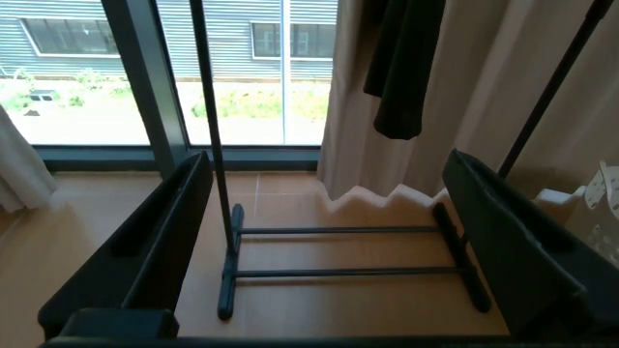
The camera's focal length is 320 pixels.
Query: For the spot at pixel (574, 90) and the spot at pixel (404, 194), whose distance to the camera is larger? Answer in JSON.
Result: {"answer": "spot at pixel (404, 194)"}
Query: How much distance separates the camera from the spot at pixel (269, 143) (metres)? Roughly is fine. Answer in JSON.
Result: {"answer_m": 1.4}
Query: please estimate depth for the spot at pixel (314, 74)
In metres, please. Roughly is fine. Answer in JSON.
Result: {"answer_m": 1.2}
